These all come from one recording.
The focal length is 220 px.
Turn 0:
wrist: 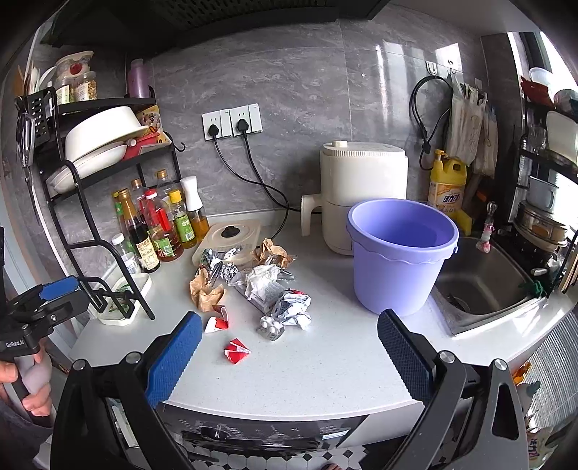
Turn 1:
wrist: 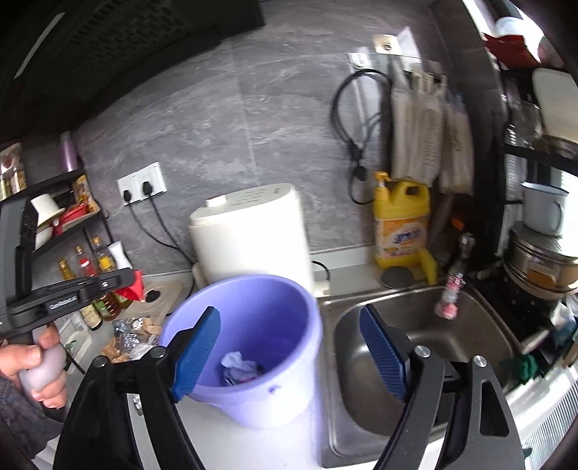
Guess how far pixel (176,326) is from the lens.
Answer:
252 mm
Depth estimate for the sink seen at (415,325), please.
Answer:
481 mm
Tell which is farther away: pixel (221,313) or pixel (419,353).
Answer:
pixel (221,313)
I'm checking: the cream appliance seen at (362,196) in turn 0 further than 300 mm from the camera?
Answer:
yes
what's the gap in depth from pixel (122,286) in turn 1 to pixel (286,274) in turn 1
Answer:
197 mm
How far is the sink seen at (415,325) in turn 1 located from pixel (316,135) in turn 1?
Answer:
532 mm
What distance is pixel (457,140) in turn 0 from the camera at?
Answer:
485 mm
